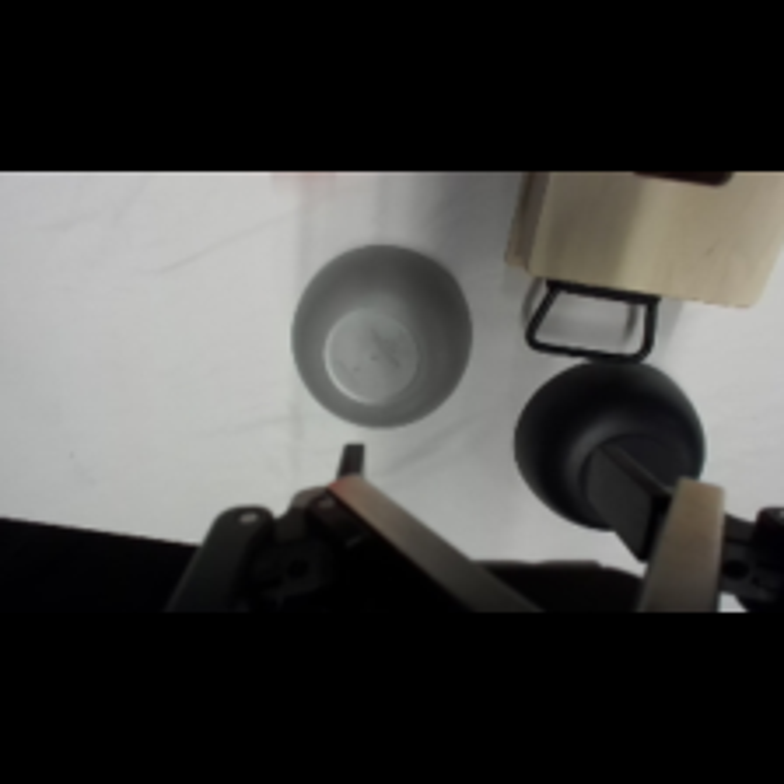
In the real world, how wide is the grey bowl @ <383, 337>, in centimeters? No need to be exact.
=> 16 cm
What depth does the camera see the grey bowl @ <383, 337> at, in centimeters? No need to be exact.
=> 35 cm
